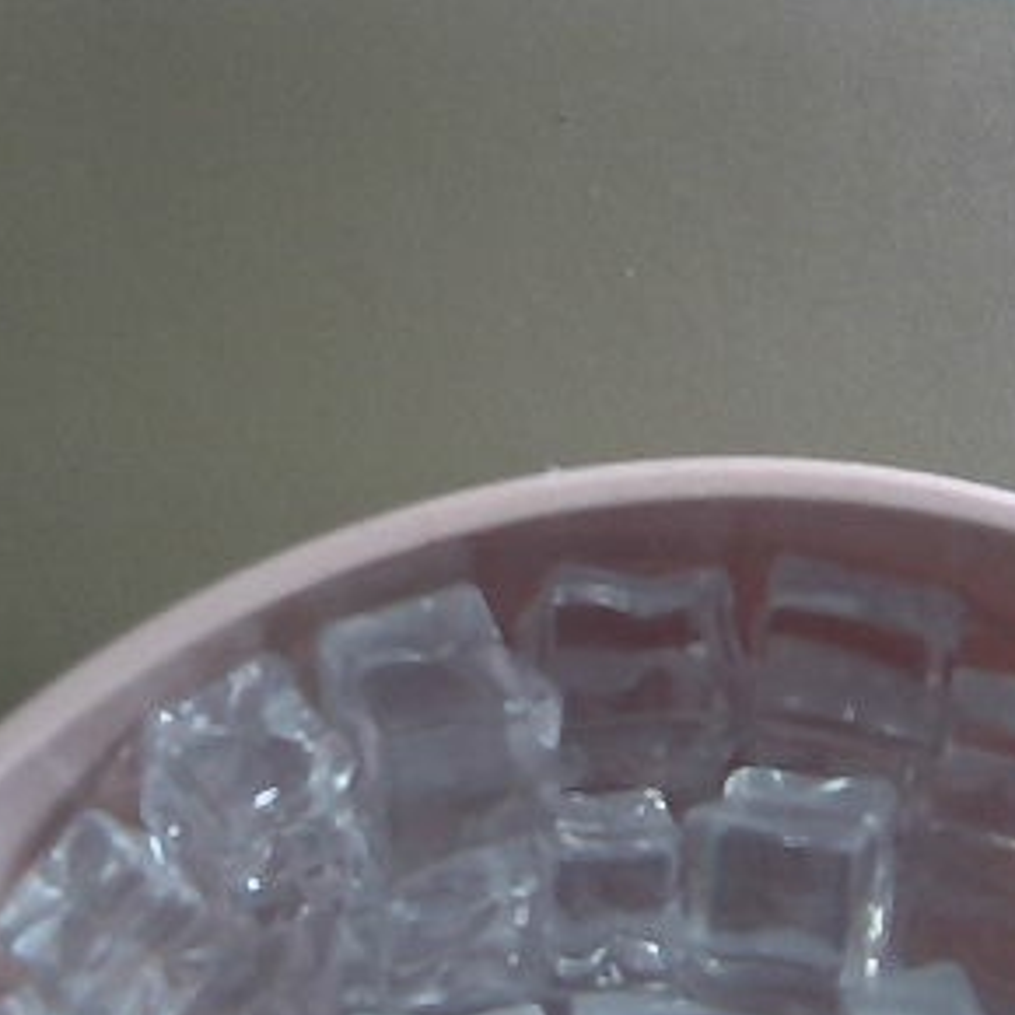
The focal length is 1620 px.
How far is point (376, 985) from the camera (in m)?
0.19
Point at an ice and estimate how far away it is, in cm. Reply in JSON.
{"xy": [638, 649], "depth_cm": 19.2}
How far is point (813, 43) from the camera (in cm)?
24.3
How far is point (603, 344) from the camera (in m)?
0.24
